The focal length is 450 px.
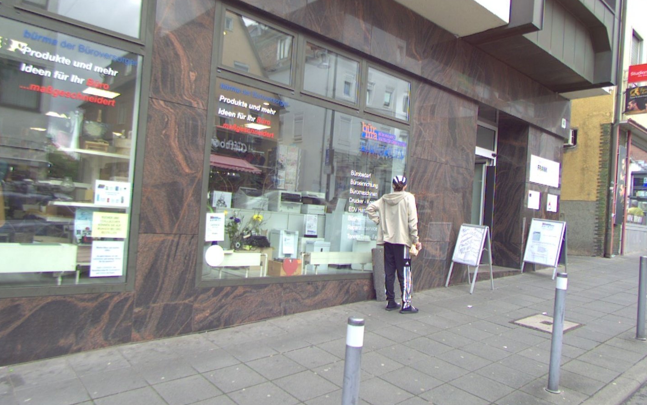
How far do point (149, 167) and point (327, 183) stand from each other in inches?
249

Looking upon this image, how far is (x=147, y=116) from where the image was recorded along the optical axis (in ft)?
13.3

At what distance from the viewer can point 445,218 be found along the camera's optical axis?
24.4 feet

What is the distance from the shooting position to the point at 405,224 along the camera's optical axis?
226 inches

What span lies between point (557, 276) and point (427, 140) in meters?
4.13

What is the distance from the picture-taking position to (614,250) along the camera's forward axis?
1250 centimetres

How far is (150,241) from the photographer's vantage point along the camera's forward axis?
4.12 m

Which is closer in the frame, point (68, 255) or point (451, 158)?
point (68, 255)

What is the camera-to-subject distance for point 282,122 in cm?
1091

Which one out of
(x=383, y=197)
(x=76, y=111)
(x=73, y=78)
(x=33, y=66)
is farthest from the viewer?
(x=383, y=197)

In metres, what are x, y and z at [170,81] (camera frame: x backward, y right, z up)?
(-4.21, -1.45, 1.10)

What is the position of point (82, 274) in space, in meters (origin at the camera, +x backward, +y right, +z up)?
(-4.11, -2.24, -0.65)

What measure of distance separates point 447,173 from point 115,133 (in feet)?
16.1

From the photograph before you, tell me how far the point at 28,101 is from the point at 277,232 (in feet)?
25.9

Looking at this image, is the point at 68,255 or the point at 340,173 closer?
the point at 68,255

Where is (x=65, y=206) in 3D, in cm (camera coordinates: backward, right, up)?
(-445, -260, -4)

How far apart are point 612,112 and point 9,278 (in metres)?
14.0

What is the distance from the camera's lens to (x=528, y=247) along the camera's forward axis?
30.1 ft

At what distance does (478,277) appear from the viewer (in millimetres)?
8025

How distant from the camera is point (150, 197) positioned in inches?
163

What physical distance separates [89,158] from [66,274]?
1.12m

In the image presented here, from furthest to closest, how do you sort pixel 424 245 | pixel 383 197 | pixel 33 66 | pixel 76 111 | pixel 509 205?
pixel 509 205, pixel 424 245, pixel 383 197, pixel 76 111, pixel 33 66

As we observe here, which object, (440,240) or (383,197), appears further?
(440,240)
